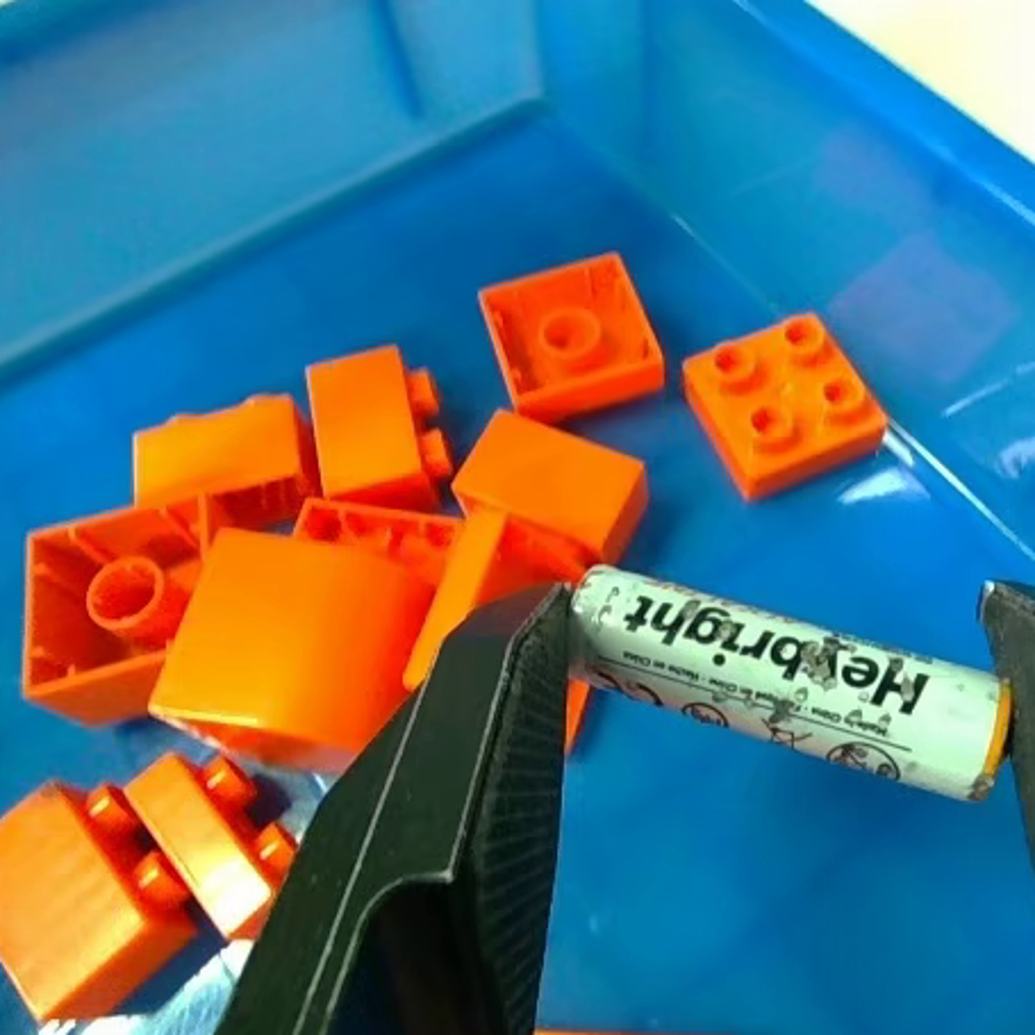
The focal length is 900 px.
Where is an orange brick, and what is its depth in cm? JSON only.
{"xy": [785, 410], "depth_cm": 17.1}
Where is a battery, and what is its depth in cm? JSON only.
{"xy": [897, 715], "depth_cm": 9.4}
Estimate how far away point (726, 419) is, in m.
0.174
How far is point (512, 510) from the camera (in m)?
0.160
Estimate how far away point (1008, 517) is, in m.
0.169
